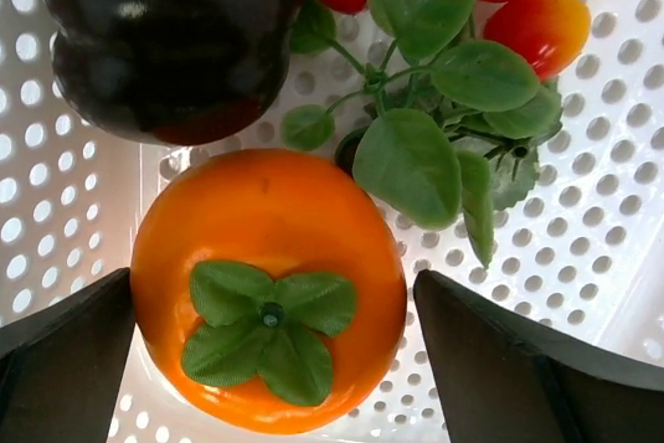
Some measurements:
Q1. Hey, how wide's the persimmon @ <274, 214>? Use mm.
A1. 69 millimetres

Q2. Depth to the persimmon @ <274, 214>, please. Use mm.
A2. 114 millimetres

